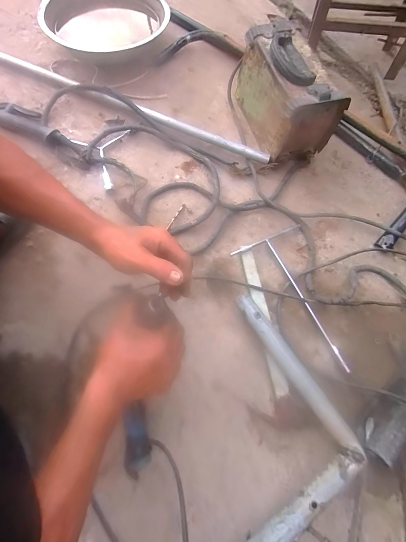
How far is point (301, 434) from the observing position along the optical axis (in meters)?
0.567

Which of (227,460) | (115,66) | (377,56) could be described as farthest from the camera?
(377,56)

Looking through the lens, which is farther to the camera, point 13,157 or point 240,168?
point 240,168

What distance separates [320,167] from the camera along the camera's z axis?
75.8 cm

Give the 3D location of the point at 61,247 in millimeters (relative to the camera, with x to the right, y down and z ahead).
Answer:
(-310, -54, 606)

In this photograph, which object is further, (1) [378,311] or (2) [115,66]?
(2) [115,66]

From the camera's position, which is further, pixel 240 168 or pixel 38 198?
pixel 240 168

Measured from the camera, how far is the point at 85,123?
0.715m

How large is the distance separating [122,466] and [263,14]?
1400 mm

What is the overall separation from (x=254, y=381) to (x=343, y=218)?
42.4 cm

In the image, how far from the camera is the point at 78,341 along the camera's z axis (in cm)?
56.4

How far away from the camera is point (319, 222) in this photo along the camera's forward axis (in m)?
0.710

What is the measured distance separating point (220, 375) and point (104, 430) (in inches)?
10.53

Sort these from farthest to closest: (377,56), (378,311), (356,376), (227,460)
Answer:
(377,56)
(378,311)
(356,376)
(227,460)

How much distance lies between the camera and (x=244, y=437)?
560 mm

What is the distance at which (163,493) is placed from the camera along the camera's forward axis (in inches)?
20.34

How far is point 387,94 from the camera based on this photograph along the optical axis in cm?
88.0

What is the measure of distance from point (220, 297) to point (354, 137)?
1.887 feet

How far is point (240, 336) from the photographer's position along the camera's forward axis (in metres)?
0.597

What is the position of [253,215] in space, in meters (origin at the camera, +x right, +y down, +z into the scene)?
(0.118, -0.140, 0.696)

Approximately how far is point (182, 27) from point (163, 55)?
0.161m

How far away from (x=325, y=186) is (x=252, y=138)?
0.732 feet

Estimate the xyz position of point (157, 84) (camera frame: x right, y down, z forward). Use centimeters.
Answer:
(-13.8, -57.4, 80.0)
